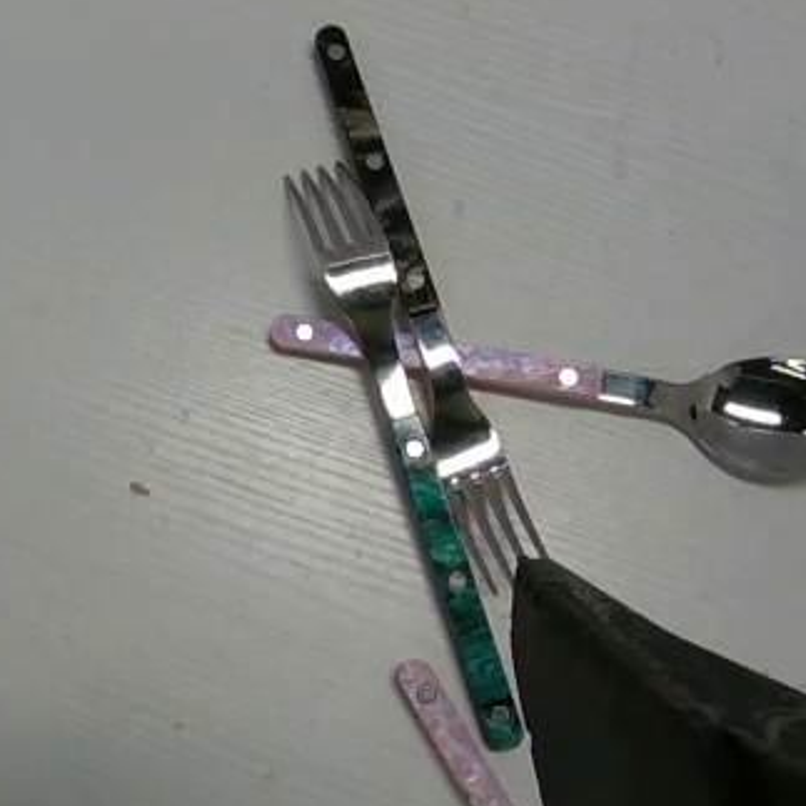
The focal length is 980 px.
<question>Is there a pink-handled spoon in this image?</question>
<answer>Yes.</answer>
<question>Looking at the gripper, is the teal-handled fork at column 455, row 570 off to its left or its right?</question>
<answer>right</answer>
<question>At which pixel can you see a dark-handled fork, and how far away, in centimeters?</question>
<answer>column 365, row 135, 34.5 centimetres</answer>
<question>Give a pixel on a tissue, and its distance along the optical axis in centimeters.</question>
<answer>Not found.</answer>
